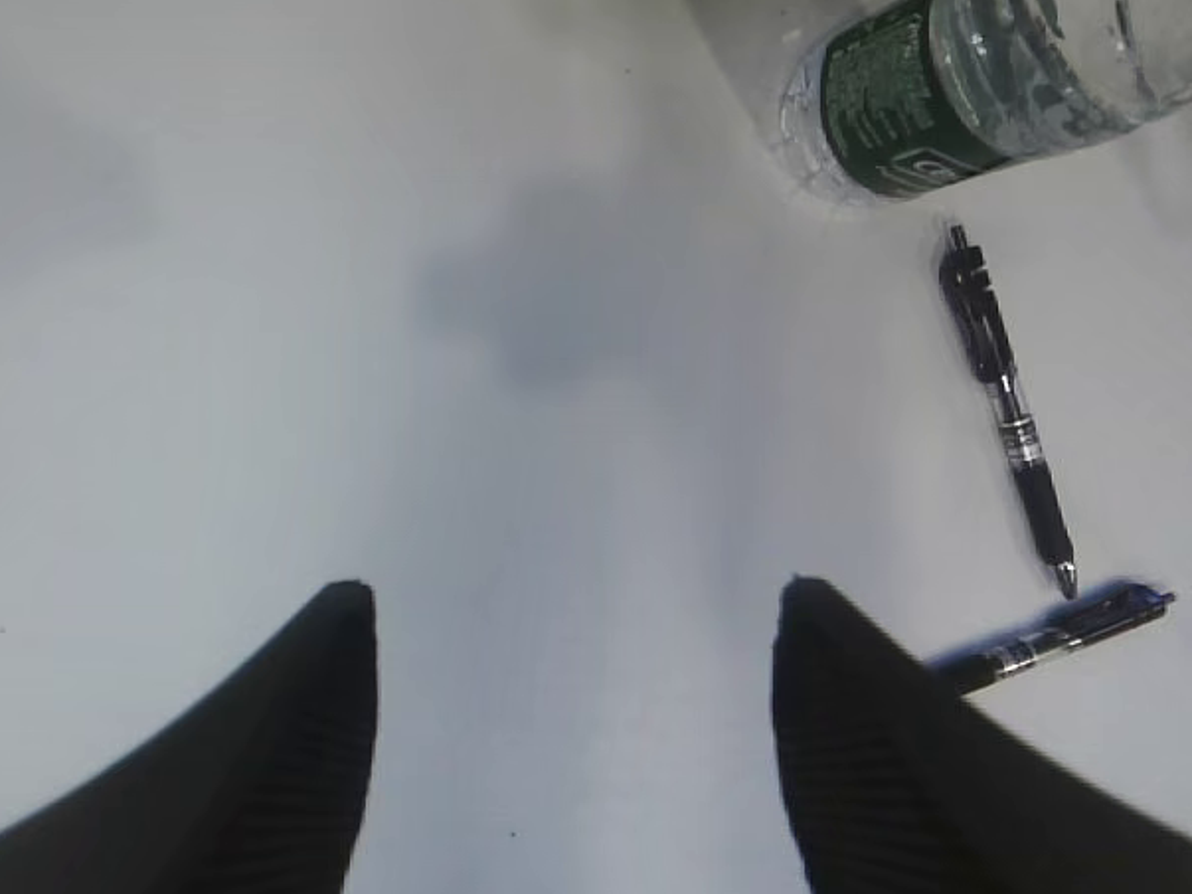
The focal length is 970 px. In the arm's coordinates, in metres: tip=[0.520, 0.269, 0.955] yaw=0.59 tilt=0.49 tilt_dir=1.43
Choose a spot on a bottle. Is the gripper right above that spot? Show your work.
Bottle: pixel (973, 54)
Spot straight below the gripper: (367, 498)
Gap right in the image ≈ 0.141 m
Gap up in the image ≈ 0.120 m
Image right, in the arm's axes = (cos(yaw), sin(yaw)) = (cos(0.59), sin(0.59)) = (0.831, 0.556)
Image up, in the arm's axes = (-sin(yaw), cos(yaw)) = (-0.556, 0.831)
Move = gap right × image right + gap up × image up = 0.141 × (0.831, 0.556) + 0.120 × (-0.556, 0.831) = (0.050, 0.178) m
New position = tip + move = (0.520, 0.269) + (0.050, 0.178) = (0.570, 0.447) m
Distance to move = √(0.050² + 0.178²) = 0.185 m
Lined up (within 0.02 m)? 0.185 ≥ 0.02, so no
